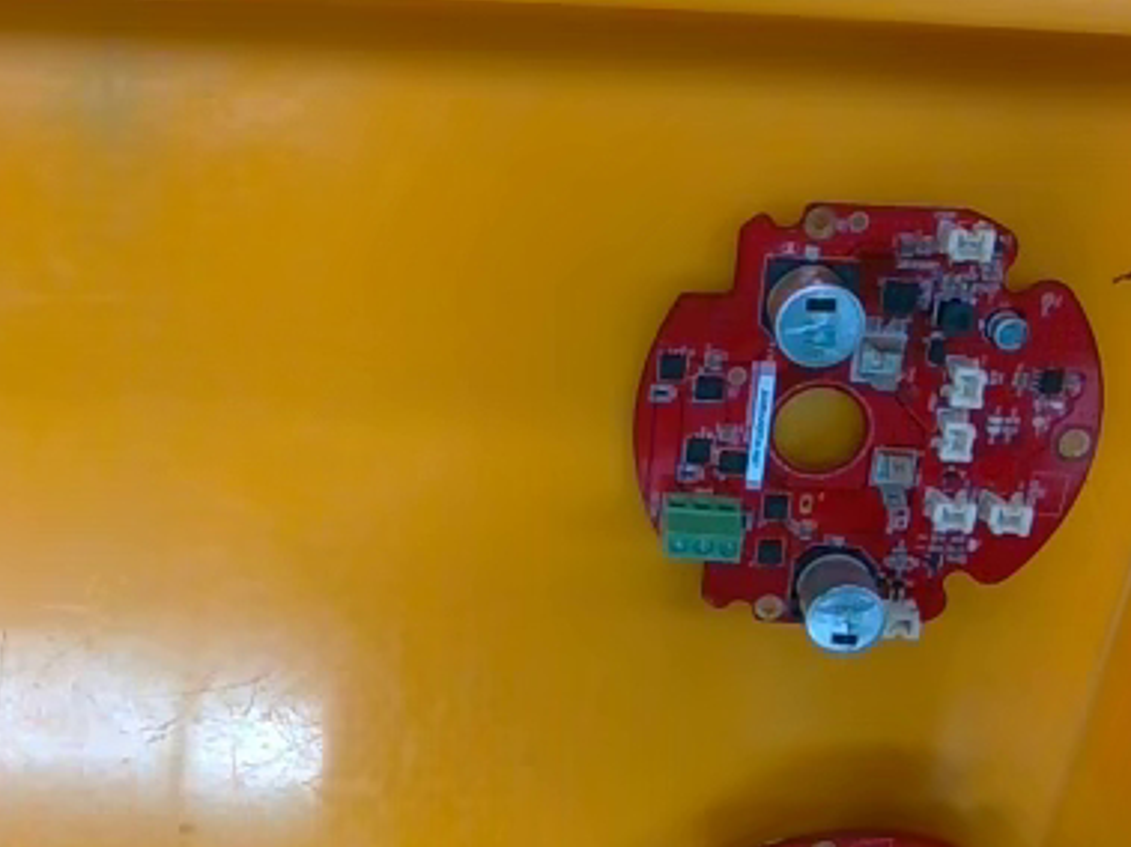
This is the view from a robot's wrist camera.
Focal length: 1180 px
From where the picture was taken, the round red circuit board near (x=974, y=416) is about 232 mm away.
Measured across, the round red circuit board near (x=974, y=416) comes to 91 mm.
